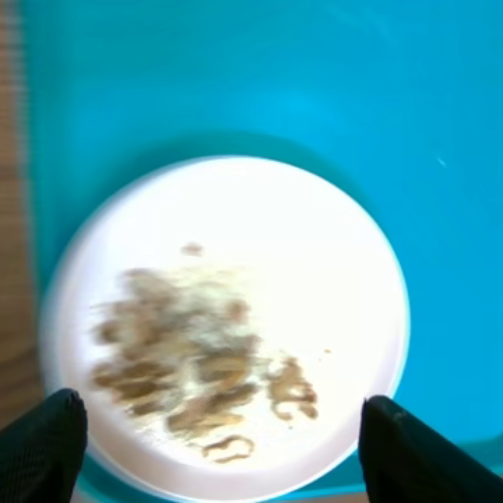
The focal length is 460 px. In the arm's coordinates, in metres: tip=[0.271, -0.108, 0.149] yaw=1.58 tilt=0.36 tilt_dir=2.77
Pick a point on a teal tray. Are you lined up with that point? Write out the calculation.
Teal tray: pixel (424, 98)
Where the gripper would land: (185, 283)
Offset right in the image ≈ 0.134 m
Offset up in the image ≈ 0.102 m
Image right, in the arm's axes = (cos(yaw), sin(yaw)) = (cos(1.58), sin(1.58)) = (-0.009, 1.000)
Image up, in the arm's axes = (-sin(yaw), cos(yaw)) = (-1.000, -0.009)
Move = offset right × image right + offset up × image up = 0.134 × (-0.009, 1.000) + 0.102 × (-1.000, -0.009) = (-0.103, 0.133) m
New position = tip + move = (0.271, -0.108) + (-0.103, 0.133) = (0.168, 0.025) m
Length of the move = √((-0.103)² + 0.133²) = 0.168 m
Lined up (within 0.02 m)? 0.168 ≥ 0.02, so no
